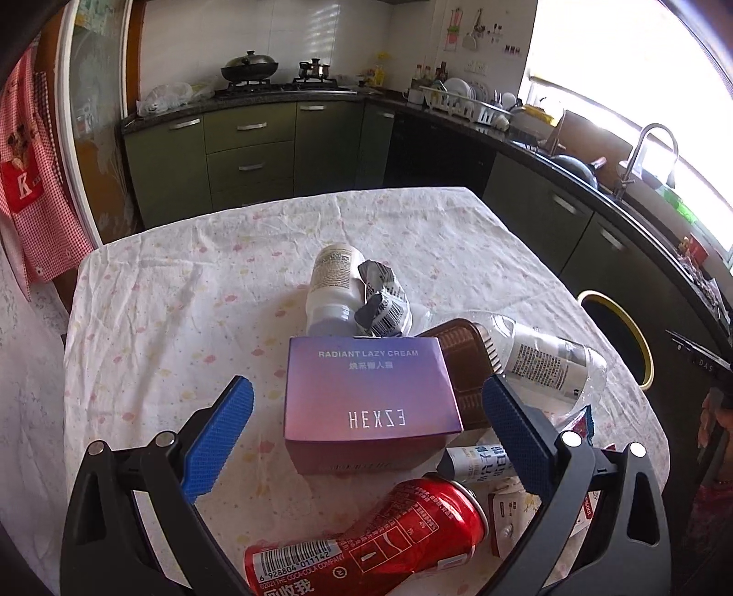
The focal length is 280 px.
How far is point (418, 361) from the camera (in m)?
0.135
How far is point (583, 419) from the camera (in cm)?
13.4
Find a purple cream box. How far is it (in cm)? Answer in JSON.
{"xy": [367, 404], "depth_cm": 11.6}
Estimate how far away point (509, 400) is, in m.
0.088
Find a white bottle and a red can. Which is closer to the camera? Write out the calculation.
White bottle: at (334, 299), depth ~ 20.5 cm
Red can: at (431, 522), depth ~ 8.9 cm
Comparison: 8.9 < 20.5
Answer: red can
